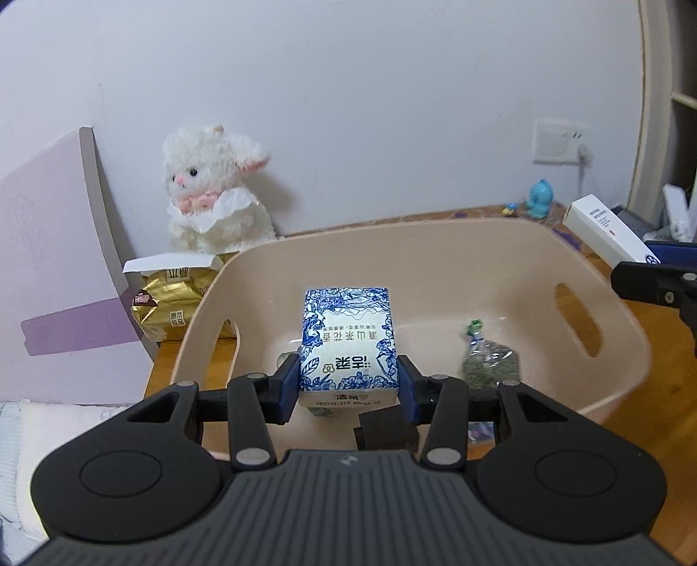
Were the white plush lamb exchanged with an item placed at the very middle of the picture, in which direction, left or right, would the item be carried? left
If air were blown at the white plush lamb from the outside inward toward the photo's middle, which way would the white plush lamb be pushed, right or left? right
